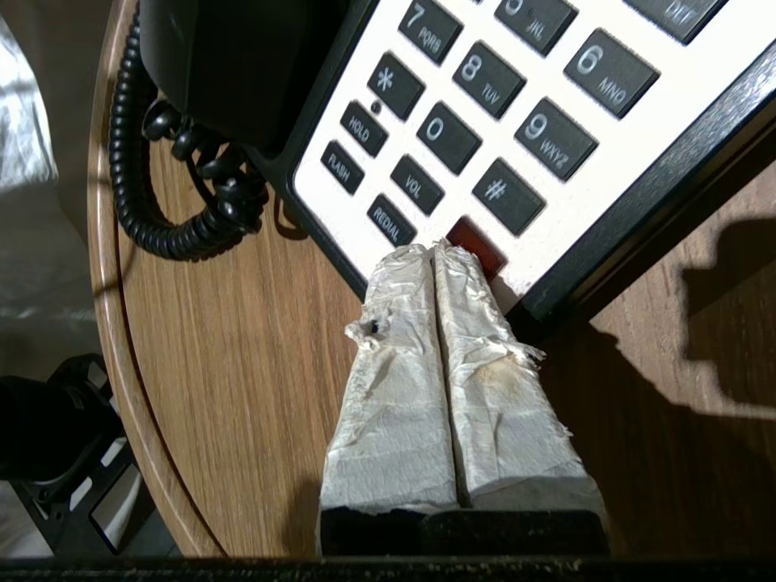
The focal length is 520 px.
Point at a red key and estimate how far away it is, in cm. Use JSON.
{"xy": [477, 244], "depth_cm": 12.1}
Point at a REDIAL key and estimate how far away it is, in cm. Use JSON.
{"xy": [391, 220], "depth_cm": 13.5}
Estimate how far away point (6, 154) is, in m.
0.405
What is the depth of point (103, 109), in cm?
27.1
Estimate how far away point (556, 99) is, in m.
0.104
